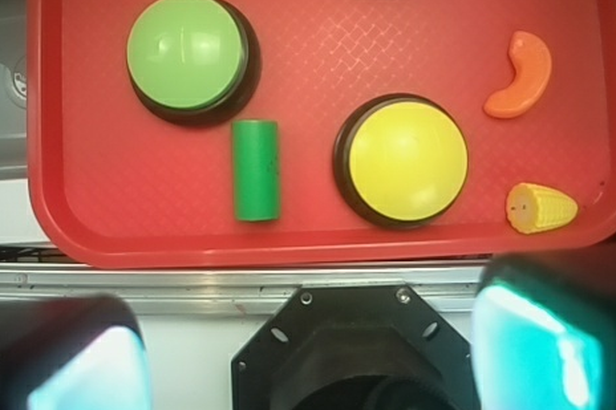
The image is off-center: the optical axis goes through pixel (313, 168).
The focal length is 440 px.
where is the green cylinder relative to the camera? answer as x, y, z in millimeters, using x forward, y right, z up. -> [273, -34, -1]
